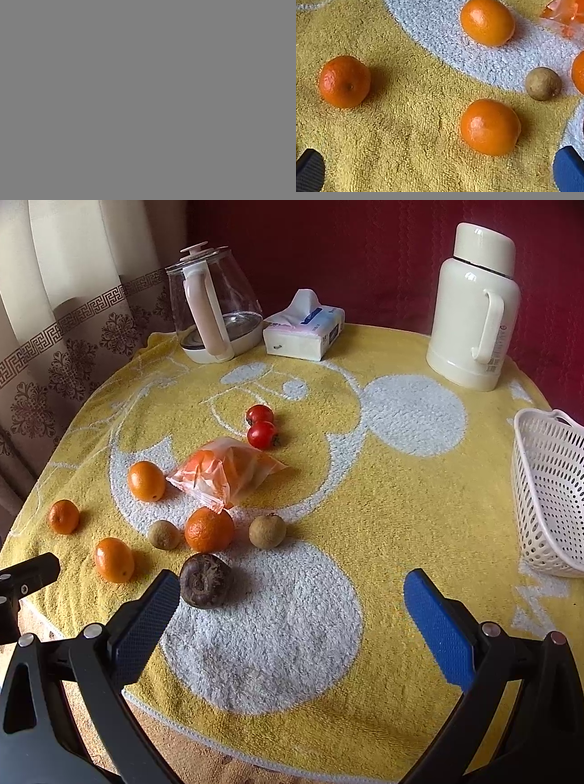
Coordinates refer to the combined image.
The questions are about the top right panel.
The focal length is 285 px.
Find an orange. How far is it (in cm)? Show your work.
Location: (489, 127)
Opposite edges: (461, 115), (518, 139)
Apparent size = sqrt((518 - 461)**2 + (139 - 115)**2) = 62 px
Actual size ~ 4.1 cm
Distance from the camera = focal length * actual size / apparent size = 285 * 4.1 / 62 = 18.8 cm
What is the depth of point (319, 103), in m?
0.22
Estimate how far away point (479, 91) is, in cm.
21.8
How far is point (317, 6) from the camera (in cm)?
26.4
